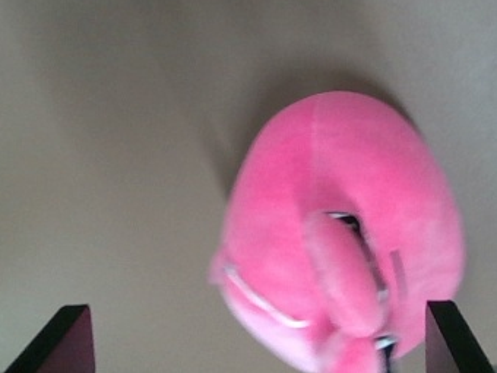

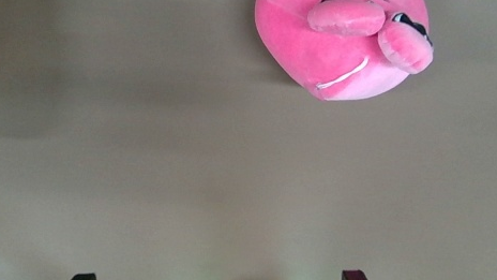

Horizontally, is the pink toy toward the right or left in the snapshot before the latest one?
Right
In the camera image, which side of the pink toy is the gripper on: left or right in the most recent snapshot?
Left
